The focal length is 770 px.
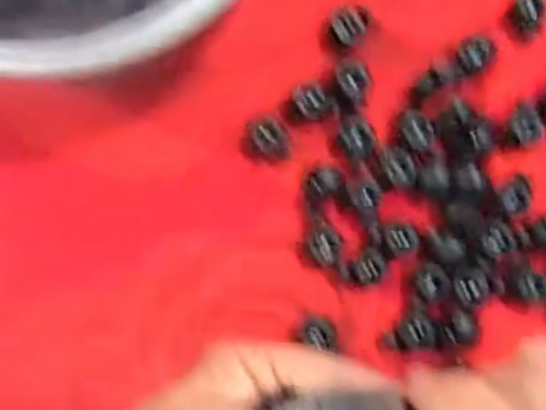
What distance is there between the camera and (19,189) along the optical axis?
0.957ft

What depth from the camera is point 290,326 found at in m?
0.302

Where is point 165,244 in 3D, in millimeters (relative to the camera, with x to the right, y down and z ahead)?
(-42, 15, 301)

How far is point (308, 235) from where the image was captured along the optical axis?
0.301m

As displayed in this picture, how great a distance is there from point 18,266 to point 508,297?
0.186 meters

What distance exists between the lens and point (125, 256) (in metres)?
0.298

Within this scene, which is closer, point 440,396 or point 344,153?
point 440,396

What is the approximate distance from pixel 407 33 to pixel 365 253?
0.088 m

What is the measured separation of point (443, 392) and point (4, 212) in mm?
172

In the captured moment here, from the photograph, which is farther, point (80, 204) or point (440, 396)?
point (80, 204)

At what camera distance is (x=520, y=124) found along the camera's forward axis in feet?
0.973

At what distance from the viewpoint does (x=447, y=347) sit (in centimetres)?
29.8

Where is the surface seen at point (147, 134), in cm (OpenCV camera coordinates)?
(-4.8, -2.8, 29.7)

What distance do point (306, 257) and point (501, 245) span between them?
7.4 cm

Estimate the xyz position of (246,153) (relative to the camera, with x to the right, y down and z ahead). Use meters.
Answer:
(-0.010, -0.020, 0.300)

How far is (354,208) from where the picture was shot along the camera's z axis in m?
0.297

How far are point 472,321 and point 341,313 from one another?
49 mm

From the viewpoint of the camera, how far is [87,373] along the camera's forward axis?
29.4 cm

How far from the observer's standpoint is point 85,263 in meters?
0.295

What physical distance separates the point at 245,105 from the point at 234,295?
7.4 cm
